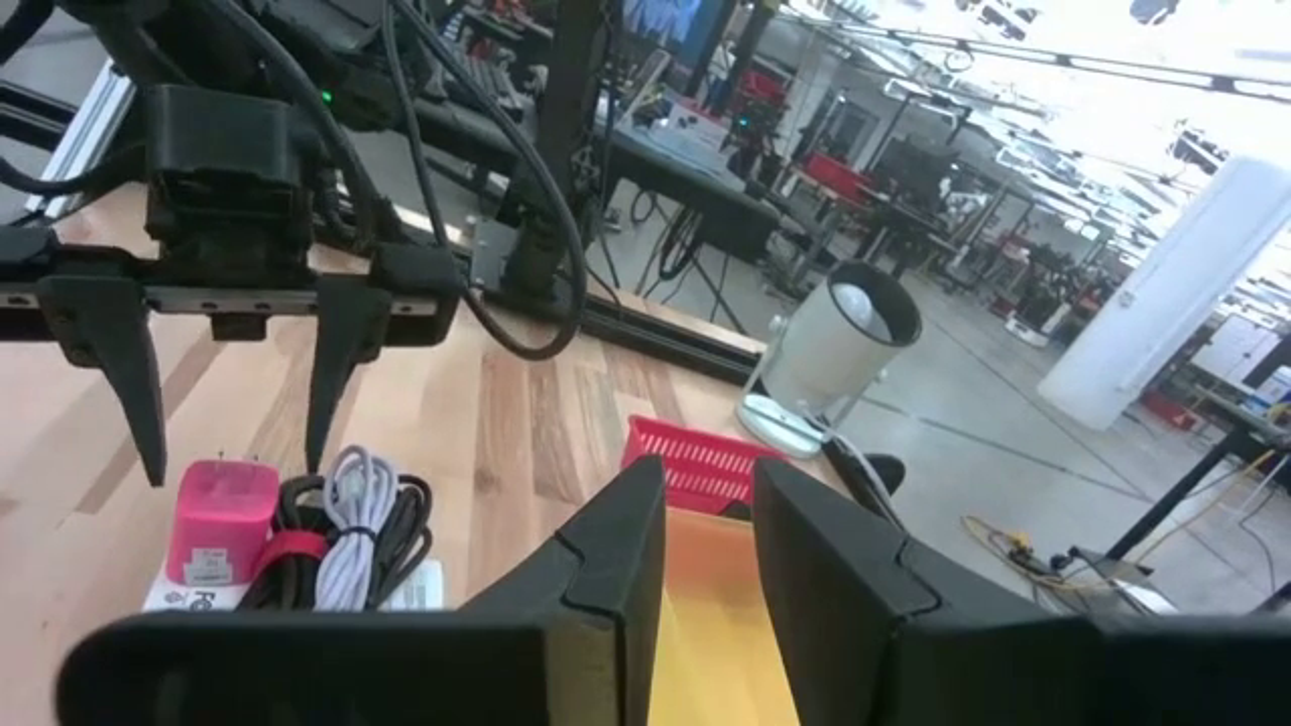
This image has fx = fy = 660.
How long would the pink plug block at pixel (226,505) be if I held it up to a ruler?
50 mm
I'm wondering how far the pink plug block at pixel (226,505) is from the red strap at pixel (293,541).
29 mm
